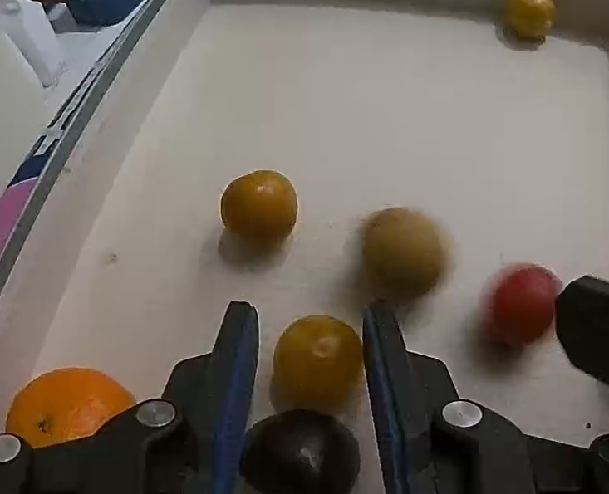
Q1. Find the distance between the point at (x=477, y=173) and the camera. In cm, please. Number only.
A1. 16.7

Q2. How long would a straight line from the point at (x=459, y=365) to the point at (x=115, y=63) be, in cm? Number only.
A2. 15.1

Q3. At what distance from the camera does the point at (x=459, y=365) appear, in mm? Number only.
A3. 137

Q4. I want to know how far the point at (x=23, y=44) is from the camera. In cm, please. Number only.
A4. 91.8

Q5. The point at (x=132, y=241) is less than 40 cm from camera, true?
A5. Yes

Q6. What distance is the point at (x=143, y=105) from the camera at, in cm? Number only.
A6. 18.7

